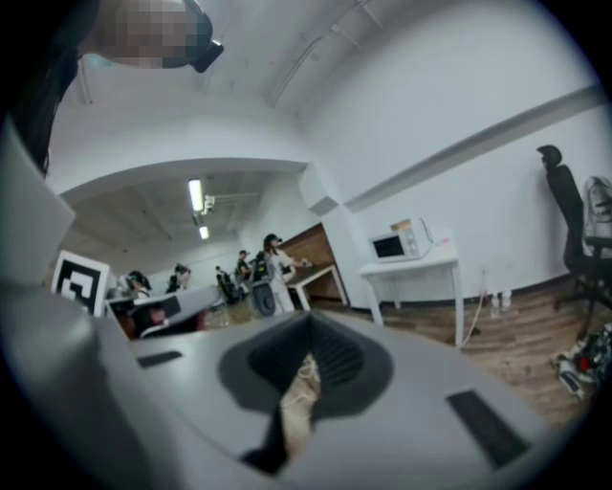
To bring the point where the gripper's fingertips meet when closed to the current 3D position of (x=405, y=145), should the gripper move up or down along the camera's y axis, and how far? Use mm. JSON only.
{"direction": "up", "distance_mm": 906}

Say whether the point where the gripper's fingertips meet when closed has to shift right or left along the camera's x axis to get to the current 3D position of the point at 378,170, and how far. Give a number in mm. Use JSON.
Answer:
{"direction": "right", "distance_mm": 706}

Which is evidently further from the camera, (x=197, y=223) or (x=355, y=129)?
(x=197, y=223)

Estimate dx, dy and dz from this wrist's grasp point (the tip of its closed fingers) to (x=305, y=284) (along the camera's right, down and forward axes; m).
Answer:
(-0.065, 0.952, 3.076)

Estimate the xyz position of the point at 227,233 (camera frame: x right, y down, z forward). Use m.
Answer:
(-3.673, -0.299, 5.947)

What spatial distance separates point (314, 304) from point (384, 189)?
2.433 meters

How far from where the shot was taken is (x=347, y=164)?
4.949 feet

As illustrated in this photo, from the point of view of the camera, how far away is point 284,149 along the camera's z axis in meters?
1.550

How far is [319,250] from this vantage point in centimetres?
252.8

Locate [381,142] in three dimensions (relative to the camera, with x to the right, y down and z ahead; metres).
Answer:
(0.710, -0.968, 1.159)

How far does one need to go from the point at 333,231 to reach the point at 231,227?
5454 mm

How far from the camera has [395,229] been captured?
1.012m

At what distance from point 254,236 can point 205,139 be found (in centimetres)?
369.2

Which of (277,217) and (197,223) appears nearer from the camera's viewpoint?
(277,217)

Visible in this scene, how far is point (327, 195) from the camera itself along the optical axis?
164.5 cm

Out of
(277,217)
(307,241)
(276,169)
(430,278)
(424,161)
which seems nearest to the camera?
(424,161)

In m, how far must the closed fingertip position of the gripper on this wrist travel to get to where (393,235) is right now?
1.137

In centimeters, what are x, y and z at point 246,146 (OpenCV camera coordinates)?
(-64.2, -96.4, 125.4)

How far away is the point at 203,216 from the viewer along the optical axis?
383.1cm

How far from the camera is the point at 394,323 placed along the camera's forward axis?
1.325 meters

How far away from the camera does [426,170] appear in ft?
3.406

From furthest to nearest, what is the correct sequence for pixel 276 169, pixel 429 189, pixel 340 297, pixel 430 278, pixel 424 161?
1. pixel 340 297
2. pixel 276 169
3. pixel 430 278
4. pixel 429 189
5. pixel 424 161

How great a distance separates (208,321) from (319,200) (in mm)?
4888

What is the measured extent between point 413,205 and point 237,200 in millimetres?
3687

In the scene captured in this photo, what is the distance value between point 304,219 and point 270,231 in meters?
1.455

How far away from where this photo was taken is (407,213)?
1292 mm

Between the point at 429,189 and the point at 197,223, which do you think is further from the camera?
the point at 197,223
